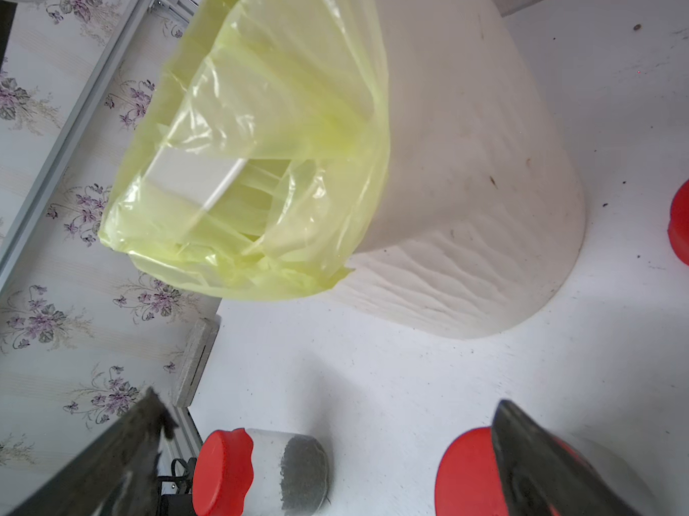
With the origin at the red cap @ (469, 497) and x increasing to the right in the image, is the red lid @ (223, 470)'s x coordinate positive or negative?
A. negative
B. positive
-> A
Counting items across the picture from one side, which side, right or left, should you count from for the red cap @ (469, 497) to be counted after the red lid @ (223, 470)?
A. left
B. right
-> A
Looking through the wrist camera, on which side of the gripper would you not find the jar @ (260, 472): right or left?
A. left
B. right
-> B
